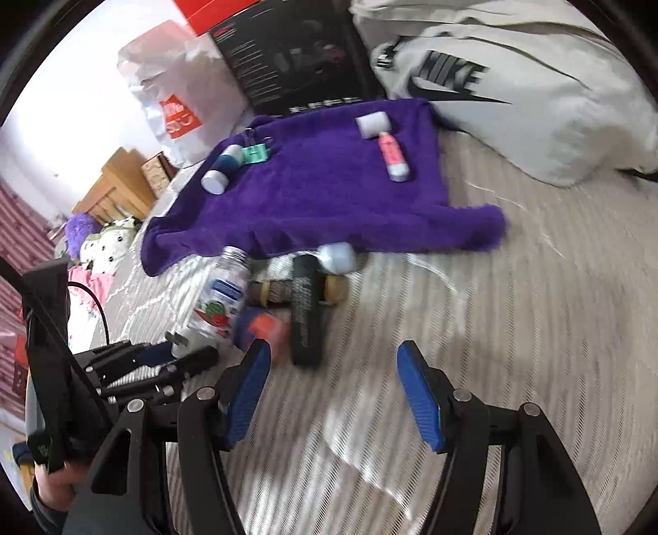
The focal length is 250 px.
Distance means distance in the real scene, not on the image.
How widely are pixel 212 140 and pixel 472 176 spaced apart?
435mm

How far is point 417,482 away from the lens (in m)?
0.108

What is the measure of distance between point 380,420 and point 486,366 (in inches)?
2.89

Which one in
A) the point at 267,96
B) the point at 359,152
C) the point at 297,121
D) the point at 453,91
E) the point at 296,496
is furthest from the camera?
the point at 267,96

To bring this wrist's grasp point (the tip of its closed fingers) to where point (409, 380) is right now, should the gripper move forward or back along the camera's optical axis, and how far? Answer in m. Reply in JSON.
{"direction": "back", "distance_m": 0.032}

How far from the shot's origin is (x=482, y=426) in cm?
5.7

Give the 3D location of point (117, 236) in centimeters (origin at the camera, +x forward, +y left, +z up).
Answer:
(83.5, 99.3, 20.0)

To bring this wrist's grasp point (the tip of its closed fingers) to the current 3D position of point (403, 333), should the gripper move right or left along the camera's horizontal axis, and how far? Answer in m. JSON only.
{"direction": "right", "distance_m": 0.044}

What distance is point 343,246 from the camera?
180 millimetres

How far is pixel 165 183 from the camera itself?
69.9 centimetres

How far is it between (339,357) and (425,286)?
3.01 inches

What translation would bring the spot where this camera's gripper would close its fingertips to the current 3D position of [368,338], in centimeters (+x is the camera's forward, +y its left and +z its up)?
(3.5, -2.2, -0.2)

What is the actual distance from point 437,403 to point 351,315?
0.107 m

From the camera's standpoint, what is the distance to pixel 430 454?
4.51 inches

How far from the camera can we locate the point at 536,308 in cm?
13.2

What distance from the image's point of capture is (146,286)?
0.288m

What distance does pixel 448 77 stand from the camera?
178mm

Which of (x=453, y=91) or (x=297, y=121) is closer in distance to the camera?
(x=453, y=91)

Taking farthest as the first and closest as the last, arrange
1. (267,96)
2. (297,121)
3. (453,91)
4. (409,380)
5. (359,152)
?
(267,96) → (297,121) → (359,152) → (453,91) → (409,380)

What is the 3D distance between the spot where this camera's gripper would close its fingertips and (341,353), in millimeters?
38

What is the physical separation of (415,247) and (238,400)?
0.143 m

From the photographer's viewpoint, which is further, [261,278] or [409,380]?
[261,278]

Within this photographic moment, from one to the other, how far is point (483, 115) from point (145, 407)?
0.317 meters

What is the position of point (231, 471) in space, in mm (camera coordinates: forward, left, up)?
(139, 78, -145)

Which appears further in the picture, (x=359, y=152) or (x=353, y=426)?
(x=359, y=152)

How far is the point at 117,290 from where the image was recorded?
0.326 meters

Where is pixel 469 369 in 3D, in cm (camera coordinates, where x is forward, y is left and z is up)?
(13.3, -8.3, -5.5)
